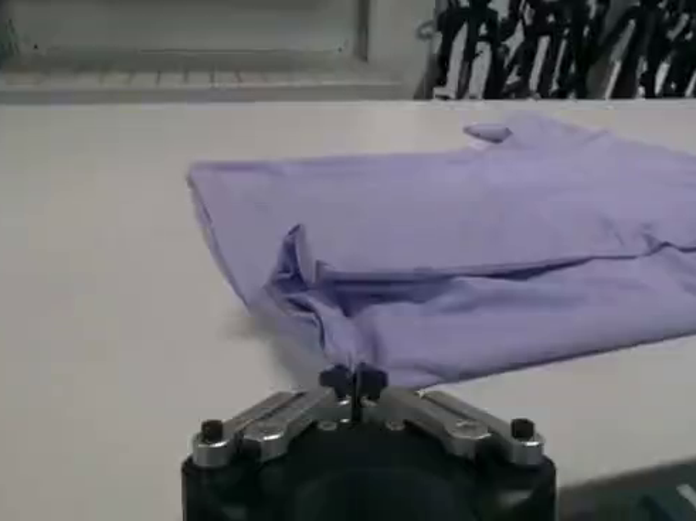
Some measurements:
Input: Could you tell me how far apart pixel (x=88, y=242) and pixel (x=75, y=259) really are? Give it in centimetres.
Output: 2.4
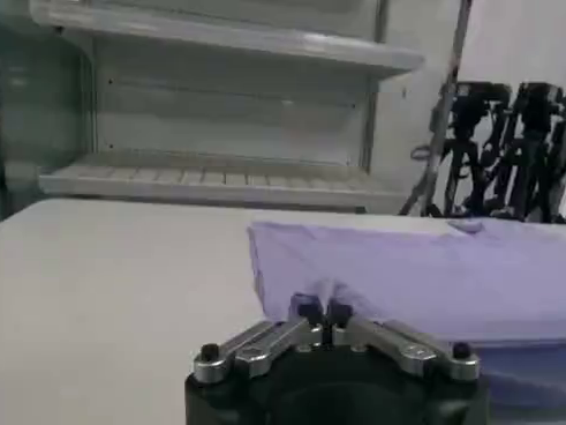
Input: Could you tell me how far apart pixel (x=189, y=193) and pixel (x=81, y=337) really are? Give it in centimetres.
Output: 70.2
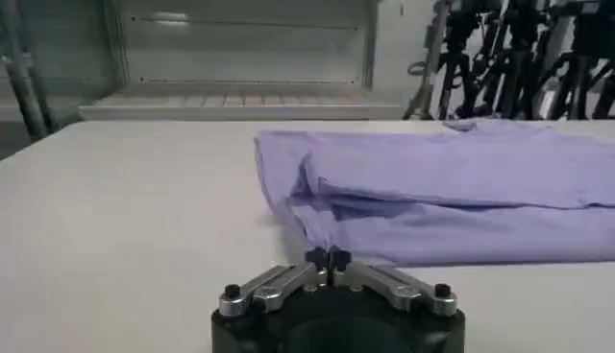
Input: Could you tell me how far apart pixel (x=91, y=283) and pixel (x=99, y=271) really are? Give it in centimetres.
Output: 0.9
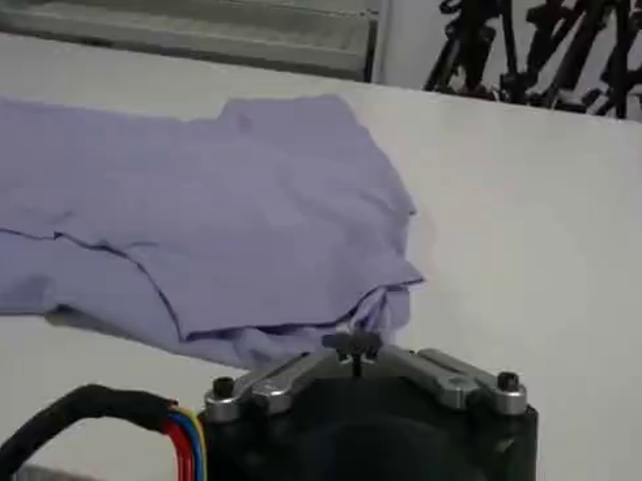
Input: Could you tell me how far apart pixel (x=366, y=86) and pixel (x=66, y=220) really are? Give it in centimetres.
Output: 44.6
